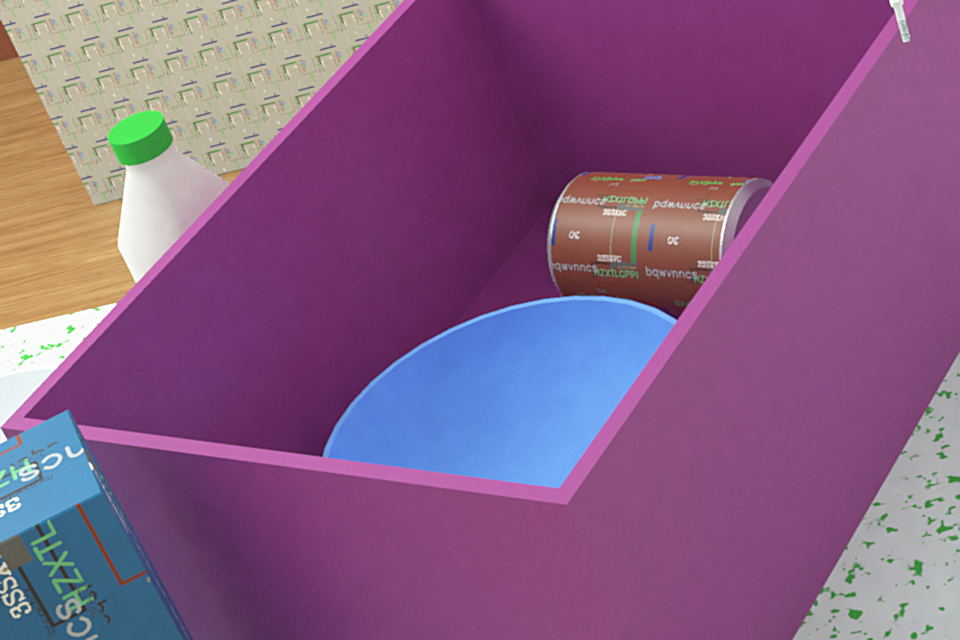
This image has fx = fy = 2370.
Tell me how far into the scene the can located at (646, 234) sits, measured from the camera. I need it in centimetres.
I'd say 119.2 centimeters.

Tell me how far into the scene the bolt located at (901, 19) sits, measured from the camera. I need it in centimetres.
I'd say 89.9 centimeters.

Tell me how far into the scene point (754, 163) sits, measured from the camera. I need it in centimetres.
I'd say 126.6 centimeters.

Tell me how far into the scene point (297, 424) sits, measured from the camera. I need it in centimetres.
I'd say 119.9 centimeters.

Tell me how far into the scene point (863, 82) sits, measured from the camera. I need it in centimetres.
I'd say 104.2 centimeters.

Tell me how far into the scene point (715, 263) sits, measured from the camera. I need it in centimetres.
I'd say 116.9 centimeters.

Distance, the can located at (646, 234) to the bolt located at (901, 19)? I need it in centimetres.
I get 31.1 centimeters.

depth of point (332, 449)
I need it in centimetres.
I'd say 113.9 centimeters.

